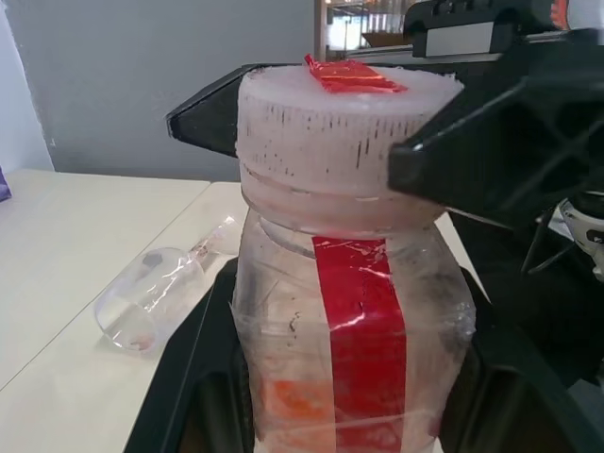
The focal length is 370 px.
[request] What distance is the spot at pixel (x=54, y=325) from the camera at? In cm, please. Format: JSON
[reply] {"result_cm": 32.7}
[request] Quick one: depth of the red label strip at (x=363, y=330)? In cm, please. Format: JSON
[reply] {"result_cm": 5.5}
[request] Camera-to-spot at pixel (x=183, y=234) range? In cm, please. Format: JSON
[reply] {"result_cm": 47.8}
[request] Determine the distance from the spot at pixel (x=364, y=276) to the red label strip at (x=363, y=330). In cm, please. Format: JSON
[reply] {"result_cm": 0.8}
